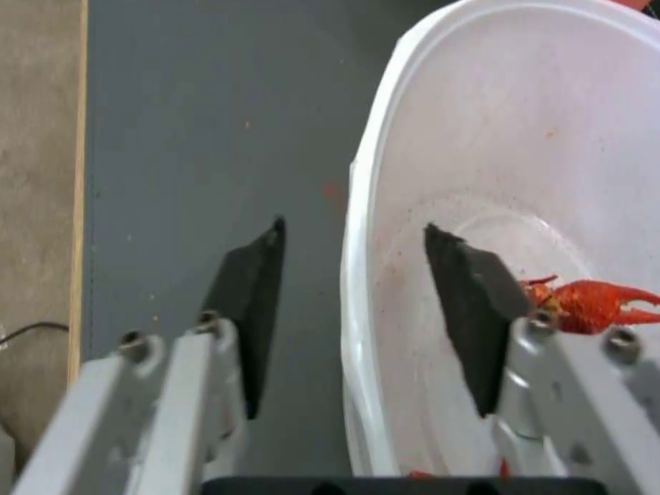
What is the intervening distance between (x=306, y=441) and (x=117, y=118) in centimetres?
15.6

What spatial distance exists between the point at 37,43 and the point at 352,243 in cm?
139.6

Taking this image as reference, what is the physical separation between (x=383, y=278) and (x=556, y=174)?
10.7cm

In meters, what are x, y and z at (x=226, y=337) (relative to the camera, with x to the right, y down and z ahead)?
(-0.023, 0.015, 0.077)

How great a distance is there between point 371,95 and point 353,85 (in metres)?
0.01

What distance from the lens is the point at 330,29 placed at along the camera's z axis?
0.24 metres

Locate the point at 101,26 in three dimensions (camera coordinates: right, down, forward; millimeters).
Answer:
(-131, -96, 200)

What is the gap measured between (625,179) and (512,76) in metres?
0.08

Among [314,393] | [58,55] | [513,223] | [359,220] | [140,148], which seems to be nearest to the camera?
[359,220]

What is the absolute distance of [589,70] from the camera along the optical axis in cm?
16.2

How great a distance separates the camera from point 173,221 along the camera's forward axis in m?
0.17

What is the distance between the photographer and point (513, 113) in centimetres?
17.4

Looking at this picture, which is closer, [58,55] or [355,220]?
[355,220]

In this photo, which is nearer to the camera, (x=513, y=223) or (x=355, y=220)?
(x=355, y=220)

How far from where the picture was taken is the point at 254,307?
0.09 metres

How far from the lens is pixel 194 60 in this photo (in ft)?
0.68

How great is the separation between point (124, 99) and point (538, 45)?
8.15 inches

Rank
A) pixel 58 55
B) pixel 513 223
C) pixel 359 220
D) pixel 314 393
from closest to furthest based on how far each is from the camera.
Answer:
pixel 359 220 → pixel 314 393 → pixel 513 223 → pixel 58 55

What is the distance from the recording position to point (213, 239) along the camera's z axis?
0.17 meters

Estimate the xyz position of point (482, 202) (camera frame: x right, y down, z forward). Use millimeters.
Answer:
(90, -20, 203)

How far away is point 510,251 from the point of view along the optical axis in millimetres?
201

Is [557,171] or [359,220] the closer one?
[359,220]

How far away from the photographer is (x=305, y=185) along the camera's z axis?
0.20 meters
